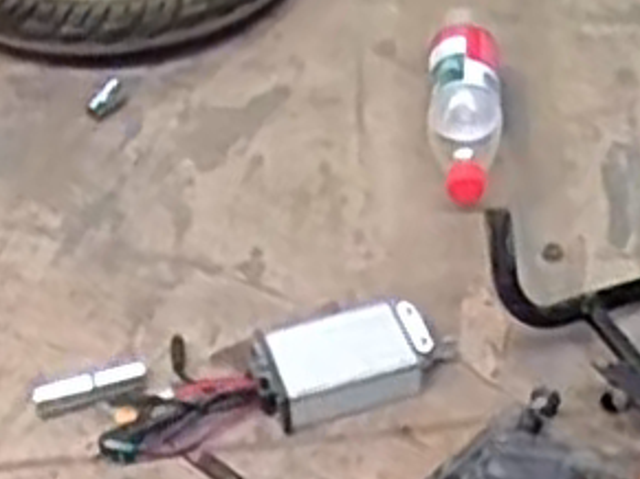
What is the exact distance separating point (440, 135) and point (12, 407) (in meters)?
0.41

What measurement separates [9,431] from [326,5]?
50.4cm

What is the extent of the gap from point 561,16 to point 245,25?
29.0 cm

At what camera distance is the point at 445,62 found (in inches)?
44.54

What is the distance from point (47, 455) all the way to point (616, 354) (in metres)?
0.40

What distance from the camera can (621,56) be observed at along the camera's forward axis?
1.20 meters

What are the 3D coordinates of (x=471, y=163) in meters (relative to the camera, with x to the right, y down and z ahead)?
(0.120, -0.060, 1.074)

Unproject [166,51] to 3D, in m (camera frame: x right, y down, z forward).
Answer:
(-0.134, -0.165, 1.213)

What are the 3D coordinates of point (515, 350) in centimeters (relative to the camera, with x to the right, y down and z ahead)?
(14.5, 8.2, 100.5)

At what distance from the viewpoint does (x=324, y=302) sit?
1055mm

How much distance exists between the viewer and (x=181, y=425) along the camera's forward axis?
0.97m

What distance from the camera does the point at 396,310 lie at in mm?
1012

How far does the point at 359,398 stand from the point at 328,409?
0.077ft

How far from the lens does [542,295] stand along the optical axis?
1.06 metres

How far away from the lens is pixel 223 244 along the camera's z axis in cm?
108.8

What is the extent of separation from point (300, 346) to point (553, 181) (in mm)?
261

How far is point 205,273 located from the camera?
1.07m

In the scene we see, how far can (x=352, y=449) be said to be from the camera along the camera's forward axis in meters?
0.97
